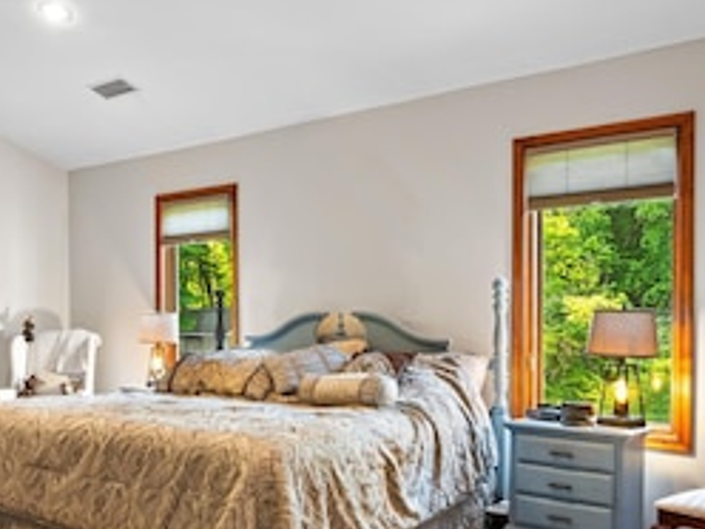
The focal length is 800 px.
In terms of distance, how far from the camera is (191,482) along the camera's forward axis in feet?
9.78

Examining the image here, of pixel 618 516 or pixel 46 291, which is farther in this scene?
pixel 46 291

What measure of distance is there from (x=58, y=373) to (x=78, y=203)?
1.66 m

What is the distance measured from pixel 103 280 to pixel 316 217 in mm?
2367

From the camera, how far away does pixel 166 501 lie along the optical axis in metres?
3.00

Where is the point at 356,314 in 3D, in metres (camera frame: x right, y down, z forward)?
(-0.01, 0.33, 5.34)

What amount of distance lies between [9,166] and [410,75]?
3.67 metres

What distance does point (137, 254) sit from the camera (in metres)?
6.70

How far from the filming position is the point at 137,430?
321cm

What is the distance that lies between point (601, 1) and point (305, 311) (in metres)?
2.58

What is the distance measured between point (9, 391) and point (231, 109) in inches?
115

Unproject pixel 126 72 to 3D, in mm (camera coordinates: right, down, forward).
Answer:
(-1569, -1320, 5371)

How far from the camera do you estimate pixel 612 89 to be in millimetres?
4736

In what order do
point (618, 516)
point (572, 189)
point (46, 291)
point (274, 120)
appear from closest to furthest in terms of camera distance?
point (618, 516), point (572, 189), point (274, 120), point (46, 291)

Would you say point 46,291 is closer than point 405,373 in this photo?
No

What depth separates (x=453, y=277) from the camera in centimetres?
511

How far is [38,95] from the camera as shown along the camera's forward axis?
5.80 meters

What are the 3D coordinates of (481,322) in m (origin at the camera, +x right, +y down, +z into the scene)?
(0.71, 0.36, 4.98)

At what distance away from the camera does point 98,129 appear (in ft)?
20.6

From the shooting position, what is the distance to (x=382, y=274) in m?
5.37

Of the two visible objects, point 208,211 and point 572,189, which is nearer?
point 572,189

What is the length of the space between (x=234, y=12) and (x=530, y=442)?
9.20 ft

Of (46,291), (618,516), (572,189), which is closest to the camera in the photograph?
(618,516)
